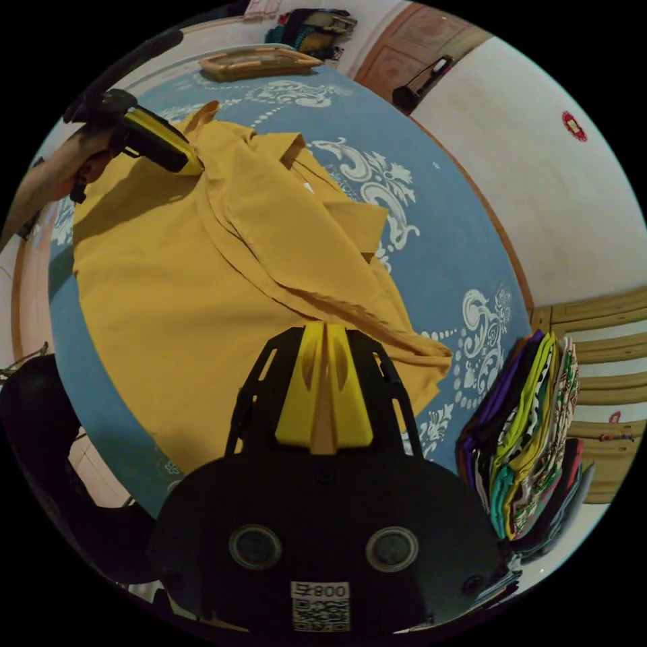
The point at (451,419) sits 33.8 cm from the camera.
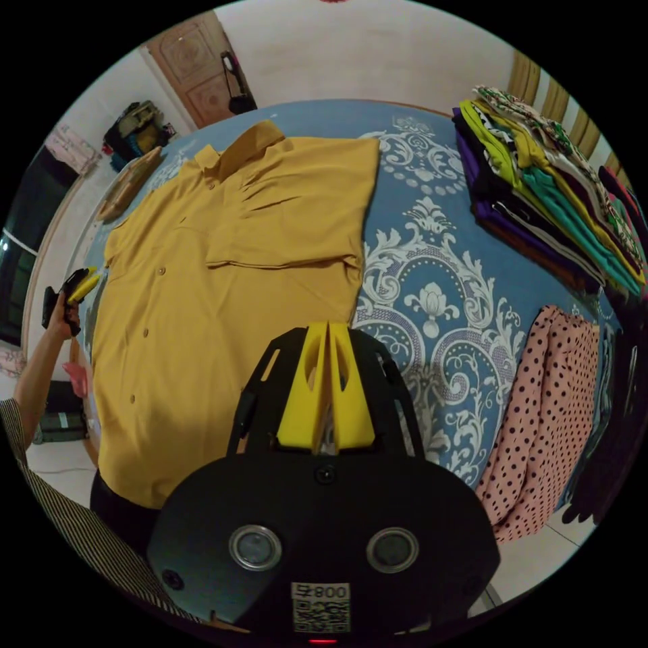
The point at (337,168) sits 28.3 cm from the camera.
